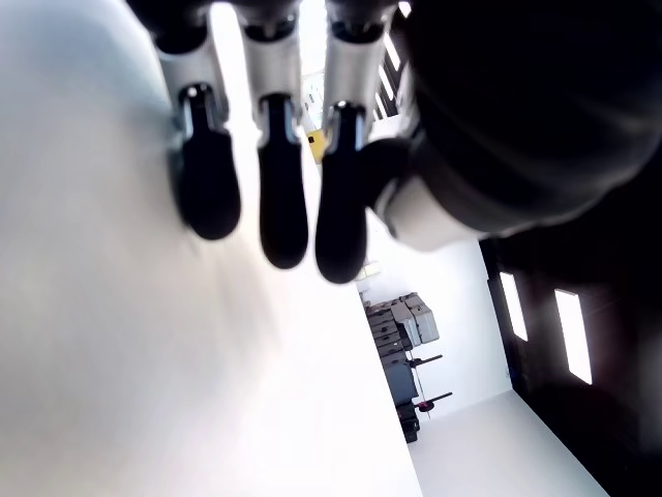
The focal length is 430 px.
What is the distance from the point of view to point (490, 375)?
3851mm

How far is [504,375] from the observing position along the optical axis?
12.664 feet

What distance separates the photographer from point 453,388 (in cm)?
384.0

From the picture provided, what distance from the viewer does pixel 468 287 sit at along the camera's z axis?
3.793 meters

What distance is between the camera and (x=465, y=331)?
3806 millimetres

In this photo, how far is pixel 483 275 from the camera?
3.792 m

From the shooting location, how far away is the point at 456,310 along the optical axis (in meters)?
3.795

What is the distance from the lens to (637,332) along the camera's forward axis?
2.085m

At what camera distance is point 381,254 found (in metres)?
3.759
